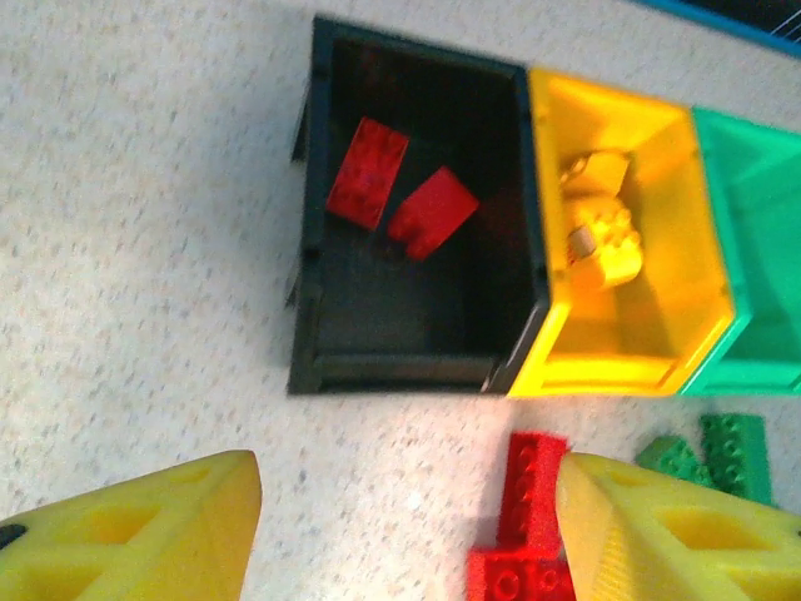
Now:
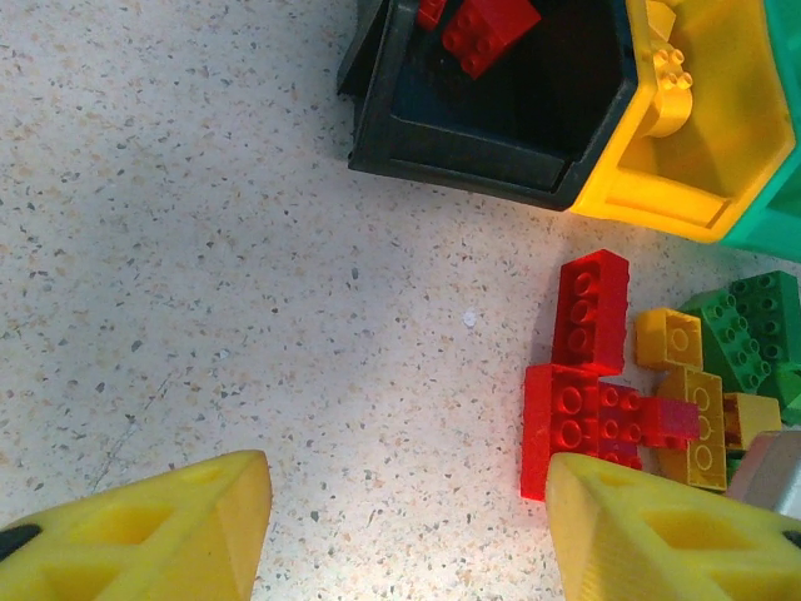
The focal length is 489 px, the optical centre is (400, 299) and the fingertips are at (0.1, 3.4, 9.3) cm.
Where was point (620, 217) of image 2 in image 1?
[561, 393]
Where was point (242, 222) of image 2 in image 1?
[199, 444]
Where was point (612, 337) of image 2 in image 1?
[547, 518]
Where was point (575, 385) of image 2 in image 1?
[513, 568]
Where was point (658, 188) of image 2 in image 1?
[597, 364]
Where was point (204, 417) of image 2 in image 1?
out of view
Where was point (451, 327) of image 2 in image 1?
[395, 513]
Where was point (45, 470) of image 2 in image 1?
out of view
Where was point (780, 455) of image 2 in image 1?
out of view
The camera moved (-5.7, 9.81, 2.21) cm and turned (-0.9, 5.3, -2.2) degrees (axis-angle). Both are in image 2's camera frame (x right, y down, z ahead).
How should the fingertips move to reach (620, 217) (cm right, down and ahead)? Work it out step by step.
Same point in image 1: (561, 393)
Lens distortion: small
Without the rotation = (561, 393) rotated by (0.9, -5.3, 2.2) degrees = (508, 388)
Parallax in y = 388 - 217 = 171 px
Pixels from centre = 388 - 299 = 89 px
Depth = (focal length * move down - pixels from centre * move ahead) / parallax = (489 * 9.81 - 89 * 2.21) / 171 = (4797.09 - 196.69) / 171 = 4600.4 / 171 = 26.9 cm
Right of the camera = (x - centre x) * depth / focal length = (620 - 400) * 26.9 / 489 = 12.1 cm
Down from the camera = (y - centre y) * depth / focal length = (217 - 299) * 26.9 / 489 = -4.5 cm
Offset = (right, down, depth) - fingertips = (12.1, -4.5, 26.9) - (0.1, 3.4, 9.3) = (12.0, -7.9, 17.6) cm
Between the fingers? no
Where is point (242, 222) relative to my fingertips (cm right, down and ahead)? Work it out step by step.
Same point in image 1: (199, 444)
Lens distortion: small
Without the rotation = (199, 444) rotated by (0.9, -5.3, 2.2) degrees = (139, 433)
Parallax in y = 433 - 222 = 211 px
Pixels from centre = 433 - 299 = 134 px
Depth = (focal length * move down - pixels from centre * move ahead) / parallax = (489 * 9.81 - 134 * 2.21) / 211 = (4797.09 - 296.14) / 211 = 4500.95 / 211 = 21.3 cm
Right of the camera = (x - centre x) * depth / focal length = (242 - 400) * 21.3 / 489 = -6.9 cm
Down from the camera = (y - centre y) * depth / focal length = (222 - 299) * 21.3 / 489 = -3.4 cm
Offset = (right, down, depth) - fingertips = (-6.9, -3.4, 21.3) - (0.1, 3.4, 9.3) = (-7.0, -6.8, 12.0) cm
Between the fingers? no
